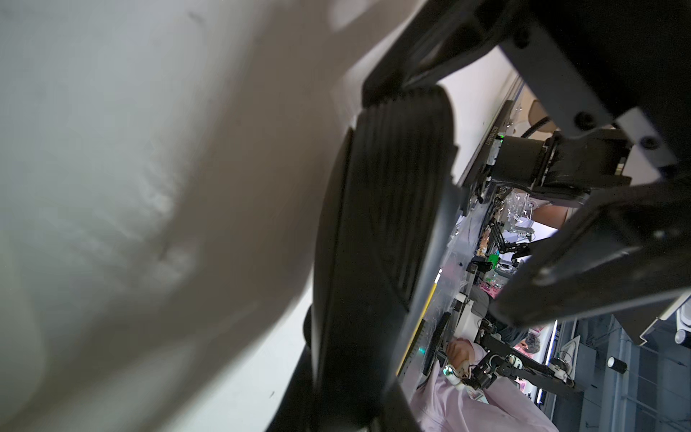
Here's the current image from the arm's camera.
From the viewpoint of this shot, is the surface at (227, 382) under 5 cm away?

no

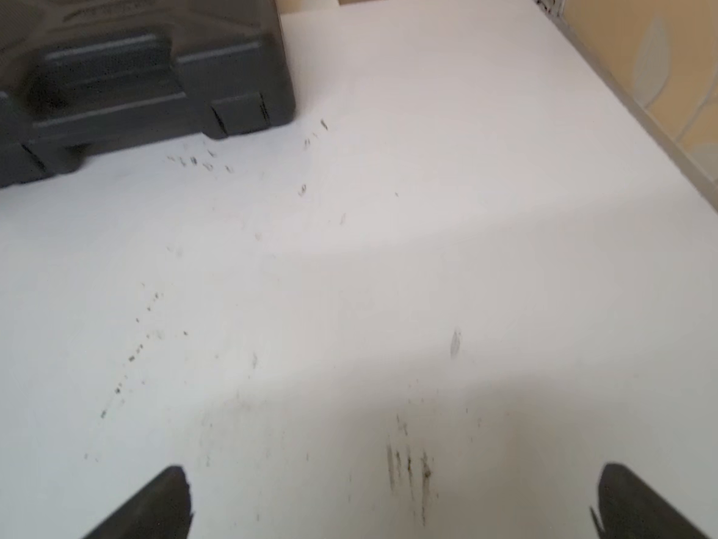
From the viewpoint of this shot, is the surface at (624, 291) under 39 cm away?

yes

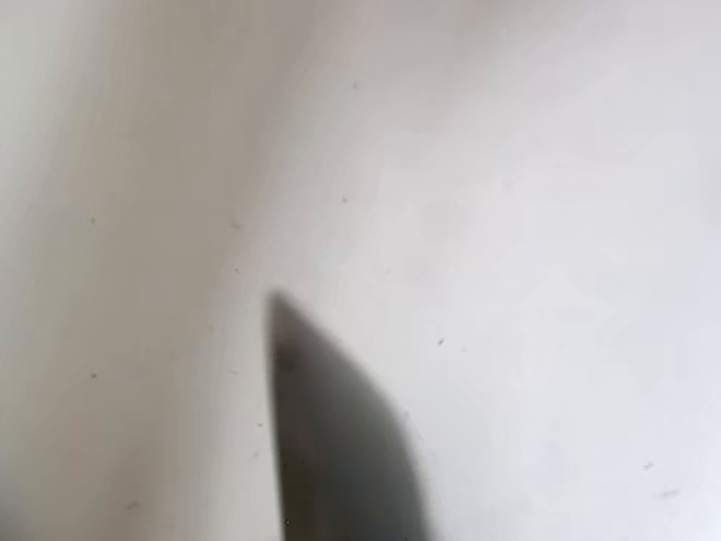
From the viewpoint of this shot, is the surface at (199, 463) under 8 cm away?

no

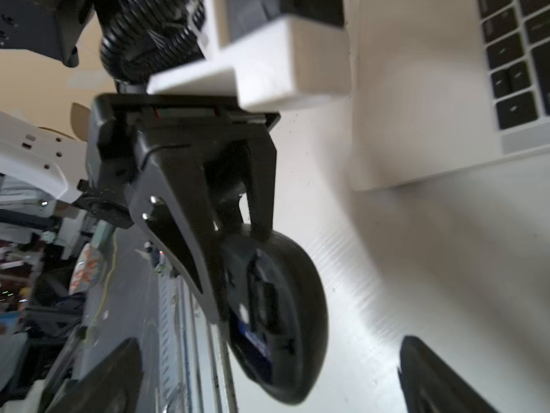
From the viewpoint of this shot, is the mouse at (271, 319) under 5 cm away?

no

